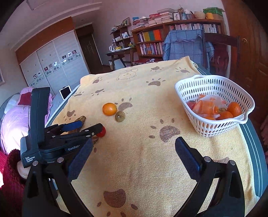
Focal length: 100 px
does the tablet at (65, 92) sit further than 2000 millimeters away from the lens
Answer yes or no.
No.
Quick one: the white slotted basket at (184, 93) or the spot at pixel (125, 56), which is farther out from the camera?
The spot at pixel (125, 56).
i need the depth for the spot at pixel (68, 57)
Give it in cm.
265.5 centimeters.
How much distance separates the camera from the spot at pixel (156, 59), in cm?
142.5 centimeters.
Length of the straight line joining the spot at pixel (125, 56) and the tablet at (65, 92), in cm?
225.8 centimeters.
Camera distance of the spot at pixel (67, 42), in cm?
238.9 centimeters.
